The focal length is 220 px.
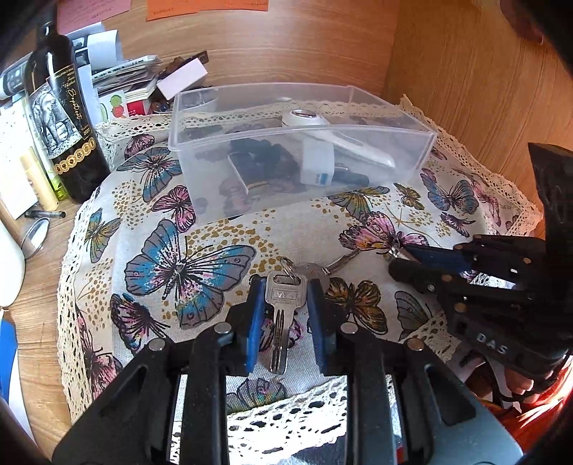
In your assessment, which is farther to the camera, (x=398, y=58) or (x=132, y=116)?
(x=398, y=58)

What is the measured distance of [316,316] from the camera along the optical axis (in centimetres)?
8.7

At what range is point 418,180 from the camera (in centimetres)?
24.7

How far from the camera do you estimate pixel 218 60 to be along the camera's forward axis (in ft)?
0.927

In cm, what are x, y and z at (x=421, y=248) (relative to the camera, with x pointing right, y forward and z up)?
(10.4, 14.7, -1.3)

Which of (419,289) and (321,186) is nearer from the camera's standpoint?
(419,289)

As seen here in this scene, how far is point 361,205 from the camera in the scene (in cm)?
19.6

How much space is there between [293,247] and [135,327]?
0.405 feet

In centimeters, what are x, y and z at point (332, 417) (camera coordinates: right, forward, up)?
(2.4, 8.3, -9.9)

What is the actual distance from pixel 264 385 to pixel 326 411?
0.120 ft

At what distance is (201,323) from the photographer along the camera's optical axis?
0.116 m

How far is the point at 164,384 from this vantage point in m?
0.048

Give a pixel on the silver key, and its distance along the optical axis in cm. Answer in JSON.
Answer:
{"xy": [283, 304], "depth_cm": 12.0}

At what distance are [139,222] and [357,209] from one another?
194 mm

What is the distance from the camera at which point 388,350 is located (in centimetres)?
6.8

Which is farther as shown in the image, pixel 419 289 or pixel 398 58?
pixel 398 58

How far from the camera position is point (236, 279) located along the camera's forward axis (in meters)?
0.140

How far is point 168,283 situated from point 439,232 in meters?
0.246
